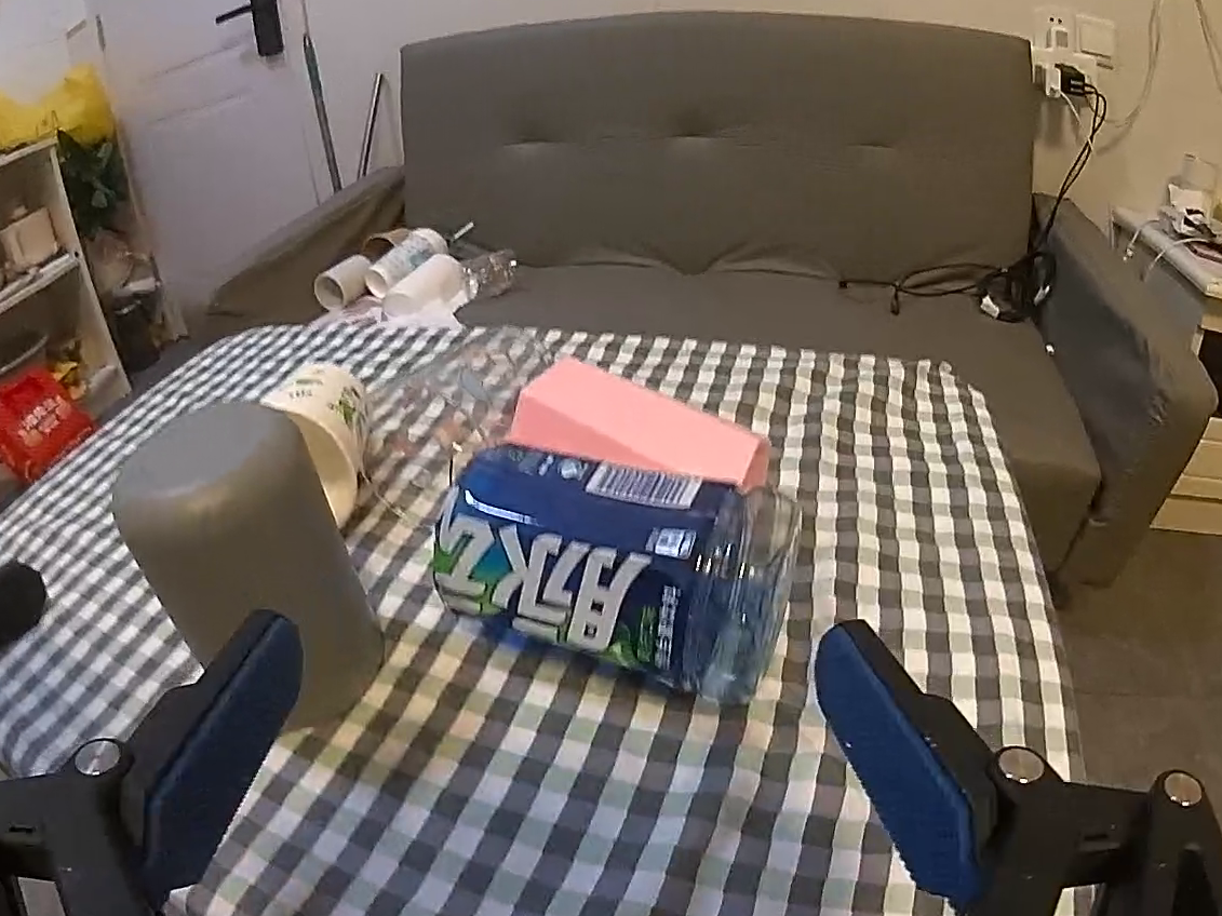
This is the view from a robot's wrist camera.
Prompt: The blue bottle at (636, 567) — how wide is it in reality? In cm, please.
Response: 5.9 cm.

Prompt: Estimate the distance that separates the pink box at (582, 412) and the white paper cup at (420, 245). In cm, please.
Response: 97.0 cm.

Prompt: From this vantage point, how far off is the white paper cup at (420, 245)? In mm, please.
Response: 1139 mm.

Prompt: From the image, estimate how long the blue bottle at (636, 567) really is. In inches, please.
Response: 4.4 in.

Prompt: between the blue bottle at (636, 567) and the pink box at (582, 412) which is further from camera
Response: The pink box.

